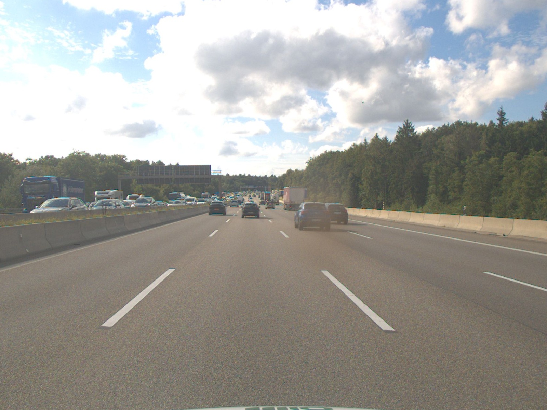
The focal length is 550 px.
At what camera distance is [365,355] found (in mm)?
5677

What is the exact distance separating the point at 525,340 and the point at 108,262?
1030cm

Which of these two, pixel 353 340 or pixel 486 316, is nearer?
pixel 353 340

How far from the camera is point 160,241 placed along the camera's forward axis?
21.7m

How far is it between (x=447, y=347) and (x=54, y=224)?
14596 mm

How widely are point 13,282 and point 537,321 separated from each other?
881 centimetres

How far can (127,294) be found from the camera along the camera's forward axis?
29.7ft

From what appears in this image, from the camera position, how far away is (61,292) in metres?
9.15

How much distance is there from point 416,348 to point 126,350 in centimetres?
309

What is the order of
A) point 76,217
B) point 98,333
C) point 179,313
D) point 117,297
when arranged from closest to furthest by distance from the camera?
point 98,333 → point 179,313 → point 117,297 → point 76,217

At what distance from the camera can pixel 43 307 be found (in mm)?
7909

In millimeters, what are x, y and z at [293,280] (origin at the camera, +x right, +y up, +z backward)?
(391, -1444, -11103)

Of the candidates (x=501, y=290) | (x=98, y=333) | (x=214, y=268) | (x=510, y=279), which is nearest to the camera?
(x=98, y=333)

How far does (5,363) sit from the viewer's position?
17.1ft

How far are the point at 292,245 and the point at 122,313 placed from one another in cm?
1286

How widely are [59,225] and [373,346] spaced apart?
47.3 ft

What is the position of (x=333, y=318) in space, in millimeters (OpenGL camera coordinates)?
(812, -1459, -7476)

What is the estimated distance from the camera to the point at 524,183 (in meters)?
71.4

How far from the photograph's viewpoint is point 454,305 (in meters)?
8.48

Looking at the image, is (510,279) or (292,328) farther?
(510,279)

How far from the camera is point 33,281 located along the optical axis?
10368mm

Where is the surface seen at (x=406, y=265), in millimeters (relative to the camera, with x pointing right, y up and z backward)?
(3321, -1443, -13890)

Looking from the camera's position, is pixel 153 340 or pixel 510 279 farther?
pixel 510 279
